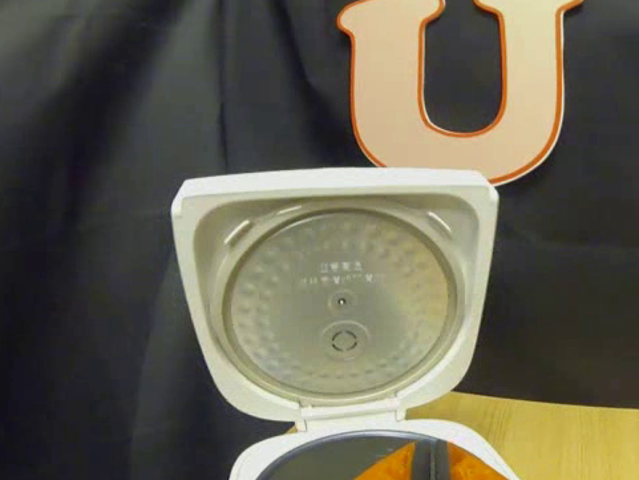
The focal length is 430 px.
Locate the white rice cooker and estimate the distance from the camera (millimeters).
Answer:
(270, 475), 316 millimeters

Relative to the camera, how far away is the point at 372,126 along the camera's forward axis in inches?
22.90

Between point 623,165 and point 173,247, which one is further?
point 173,247

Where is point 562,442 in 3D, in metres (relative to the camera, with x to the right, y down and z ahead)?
(0.344, 0.343, 0.485)

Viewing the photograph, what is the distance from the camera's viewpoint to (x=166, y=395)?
2.246 ft

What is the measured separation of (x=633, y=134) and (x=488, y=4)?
0.256m

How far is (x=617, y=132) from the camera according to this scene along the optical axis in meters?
0.373

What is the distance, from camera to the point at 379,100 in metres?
0.565

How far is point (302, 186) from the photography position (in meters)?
0.300

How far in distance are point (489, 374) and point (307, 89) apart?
24.59 inches

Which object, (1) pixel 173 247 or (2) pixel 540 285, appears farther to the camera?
(1) pixel 173 247

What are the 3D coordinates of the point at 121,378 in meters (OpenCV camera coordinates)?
(-0.355, 0.252, 0.644)

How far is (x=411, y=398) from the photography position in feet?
1.268

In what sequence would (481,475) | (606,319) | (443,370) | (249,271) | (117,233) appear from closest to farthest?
1. (481,475)
2. (249,271)
3. (443,370)
4. (606,319)
5. (117,233)

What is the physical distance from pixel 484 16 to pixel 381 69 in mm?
166

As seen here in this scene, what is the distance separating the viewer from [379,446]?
362 mm

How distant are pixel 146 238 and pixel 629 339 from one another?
2.505 feet

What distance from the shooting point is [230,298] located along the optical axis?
0.336m
